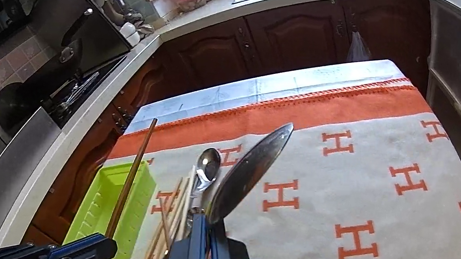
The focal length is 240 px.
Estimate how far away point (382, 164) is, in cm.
25.4
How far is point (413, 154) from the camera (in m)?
0.24
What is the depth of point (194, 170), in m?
0.39
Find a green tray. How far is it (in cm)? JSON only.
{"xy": [95, 205], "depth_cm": 39.7}
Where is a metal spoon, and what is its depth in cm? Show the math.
Position in the image: (248, 173)
Edge pixels: (237, 161), (259, 180)
Size in pixels = √((259 - 237)² + (180 - 161)²) = 29 px
Actual size ≈ 1.4 cm
Distance from the camera = focal length × actual size / size in pixels = 240 × 1.4 / 29 = 11.6 cm
